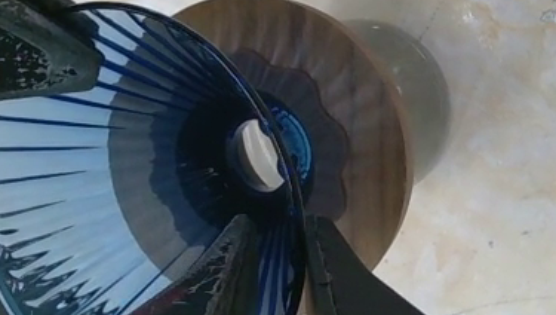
the point at column 521, row 5 vs the point at column 3, row 88 nearer: The point at column 3, row 88.
the point at column 79, row 21 observed depth: 145 mm.
measured depth of the point at column 436, row 57: 306 mm.
depth reading for the point at column 233, row 259: 112 mm.
distance from the point at column 3, row 88 to the point at column 436, row 57: 214 mm.
